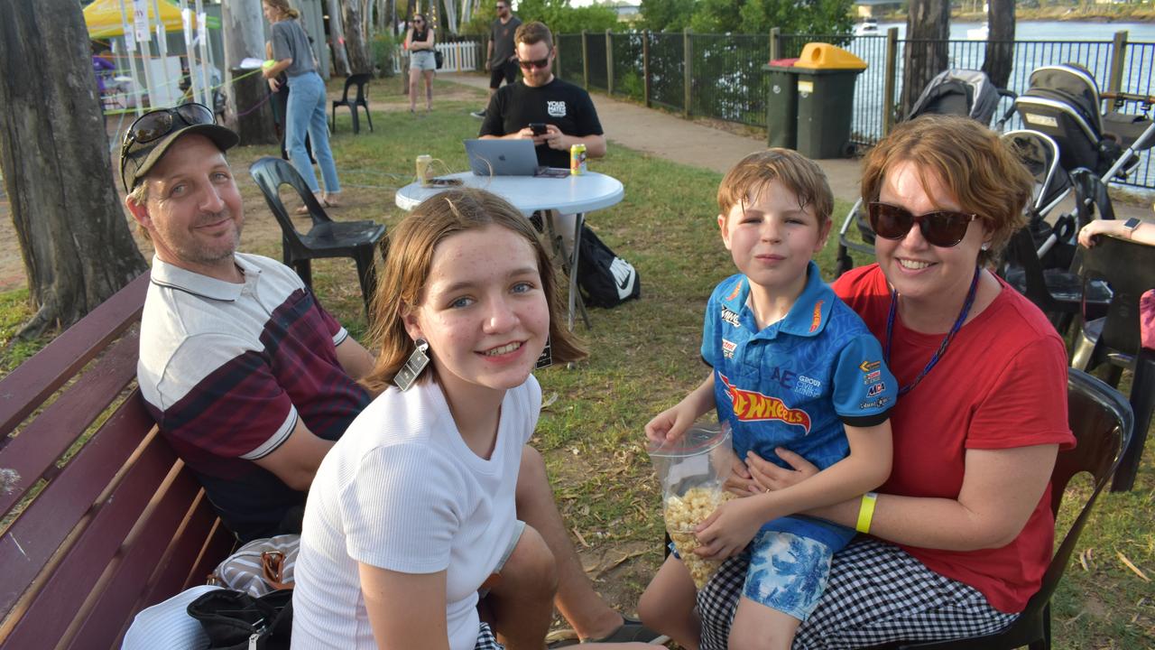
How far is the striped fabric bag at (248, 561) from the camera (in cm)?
207.4
